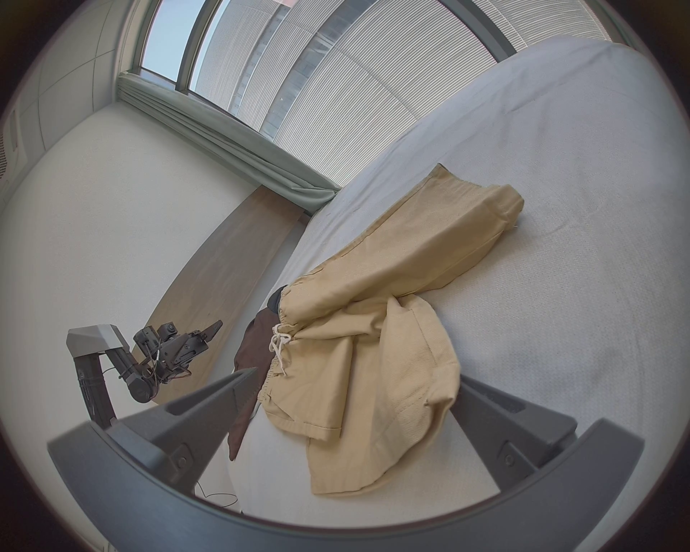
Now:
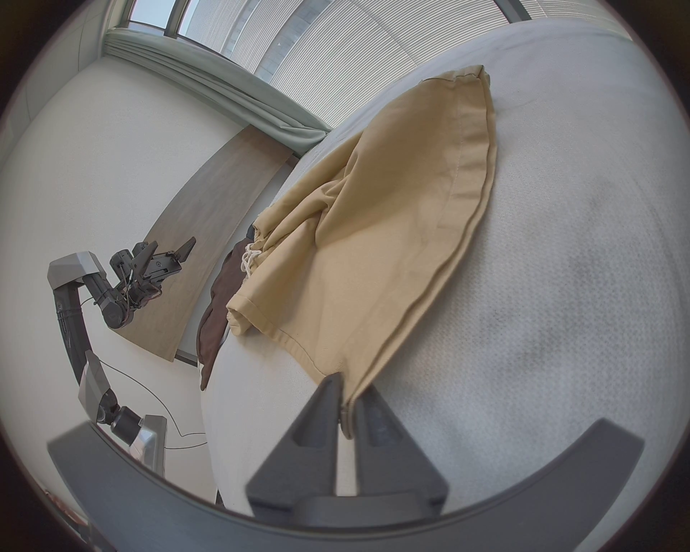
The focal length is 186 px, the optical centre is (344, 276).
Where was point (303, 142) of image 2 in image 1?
[313, 202]
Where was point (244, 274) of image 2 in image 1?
[272, 354]
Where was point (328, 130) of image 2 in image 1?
[336, 190]
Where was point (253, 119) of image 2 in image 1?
[265, 180]
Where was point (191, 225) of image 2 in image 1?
[209, 285]
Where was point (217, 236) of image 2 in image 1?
[235, 297]
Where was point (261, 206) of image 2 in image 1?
[276, 265]
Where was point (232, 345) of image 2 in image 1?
[267, 426]
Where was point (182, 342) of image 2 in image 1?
hidden
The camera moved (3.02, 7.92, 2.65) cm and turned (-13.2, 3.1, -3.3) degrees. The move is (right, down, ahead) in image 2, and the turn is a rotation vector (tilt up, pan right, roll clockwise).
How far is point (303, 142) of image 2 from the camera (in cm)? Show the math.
Same point in image 1: (313, 202)
Lens distortion: too large to triangulate
Estimated depth: about 102.7 cm
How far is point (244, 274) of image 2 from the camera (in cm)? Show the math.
Same point in image 1: (272, 354)
Lens distortion: too large to triangulate
Estimated depth: about 40.7 cm
